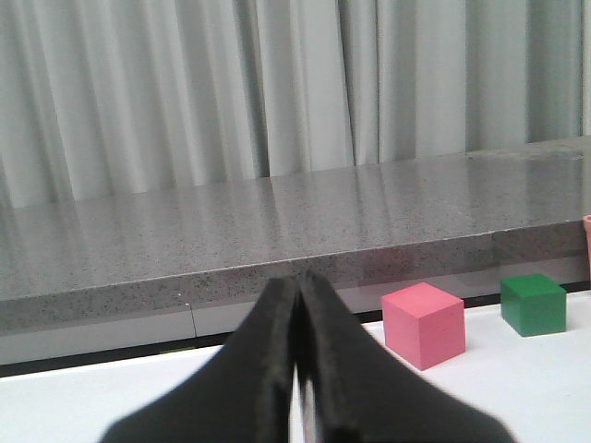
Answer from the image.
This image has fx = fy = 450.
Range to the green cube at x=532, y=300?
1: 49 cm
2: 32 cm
1
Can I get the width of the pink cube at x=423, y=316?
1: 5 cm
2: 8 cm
2
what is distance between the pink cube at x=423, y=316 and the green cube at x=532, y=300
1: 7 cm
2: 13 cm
2
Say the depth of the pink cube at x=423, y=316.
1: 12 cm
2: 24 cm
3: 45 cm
3
